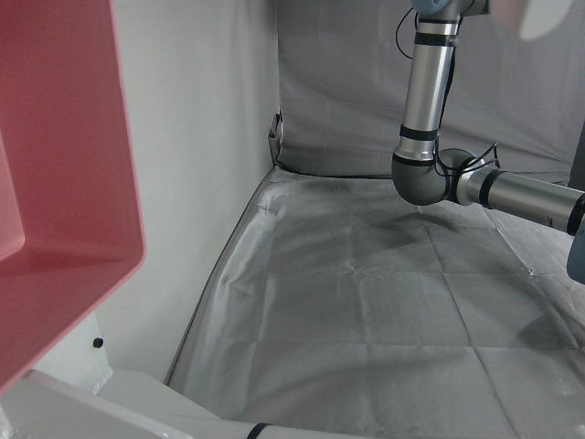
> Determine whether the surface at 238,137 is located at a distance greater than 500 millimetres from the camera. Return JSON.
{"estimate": true}
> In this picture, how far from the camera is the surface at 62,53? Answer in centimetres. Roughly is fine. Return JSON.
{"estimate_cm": 29}
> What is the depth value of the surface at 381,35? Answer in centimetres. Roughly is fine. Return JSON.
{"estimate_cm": 123}
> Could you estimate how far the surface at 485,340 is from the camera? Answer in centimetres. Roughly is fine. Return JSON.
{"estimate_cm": 72}
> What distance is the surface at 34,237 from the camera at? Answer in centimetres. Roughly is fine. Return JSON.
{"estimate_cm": 35}
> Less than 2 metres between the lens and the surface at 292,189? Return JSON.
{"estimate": true}
